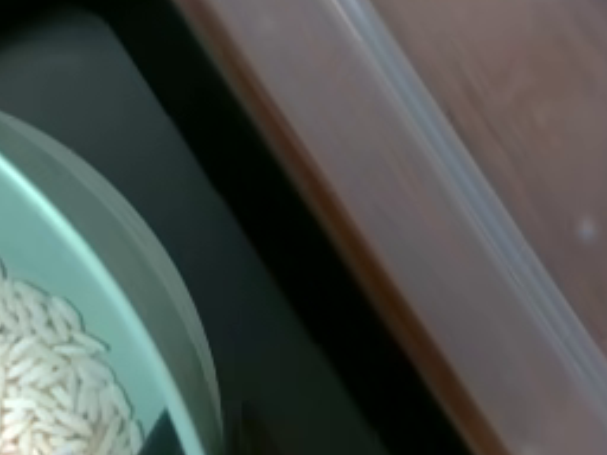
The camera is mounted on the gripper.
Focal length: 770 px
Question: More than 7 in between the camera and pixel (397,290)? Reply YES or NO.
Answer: YES

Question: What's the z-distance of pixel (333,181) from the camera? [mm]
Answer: 277 mm

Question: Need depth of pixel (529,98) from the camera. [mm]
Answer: 308 mm

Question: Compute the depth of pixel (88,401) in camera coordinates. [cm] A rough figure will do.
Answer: 11 cm

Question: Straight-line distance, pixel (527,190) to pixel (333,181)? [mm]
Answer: 79 mm

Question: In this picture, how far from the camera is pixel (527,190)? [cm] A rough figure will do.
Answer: 30 cm

